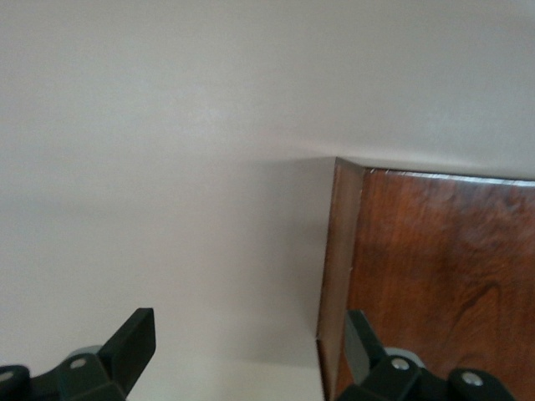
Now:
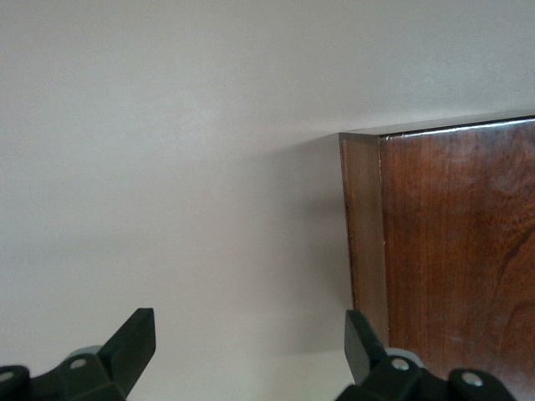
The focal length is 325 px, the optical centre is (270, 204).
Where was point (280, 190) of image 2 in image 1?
[269, 199]
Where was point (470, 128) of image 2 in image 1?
[450, 178]
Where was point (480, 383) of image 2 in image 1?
on the gripper
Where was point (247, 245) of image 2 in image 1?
[227, 245]
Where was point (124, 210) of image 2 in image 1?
[117, 187]
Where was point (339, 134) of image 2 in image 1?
[336, 159]
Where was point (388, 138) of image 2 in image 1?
[373, 171]
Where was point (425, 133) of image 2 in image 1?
[408, 173]
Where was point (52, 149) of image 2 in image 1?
[61, 115]
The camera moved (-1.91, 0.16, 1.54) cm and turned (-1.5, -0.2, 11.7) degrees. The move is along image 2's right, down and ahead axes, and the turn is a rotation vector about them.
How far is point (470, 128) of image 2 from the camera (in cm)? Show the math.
Same point in image 1: (450, 178)
Lens distortion: small
Corrected for the turn = (450, 178) rotated by (1.5, 0.2, -11.7) degrees = (442, 133)
Parallax in x = 442 - 470 = -28 px
Pixels from centre = 442 - 270 = 172 px
Depth = (focal length * move right - pixels from centre * move ahead) / parallax = (325 * (-1.91) - 172 * 1.54) / (-28) = (-620.75 - 264.88) / (-28) = -885.63 / (-28) = 31.6 cm
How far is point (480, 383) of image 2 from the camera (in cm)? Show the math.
Same point in image 1: it moves with the camera, so can't triangulate
Estimated depth ≈ 9.4 cm
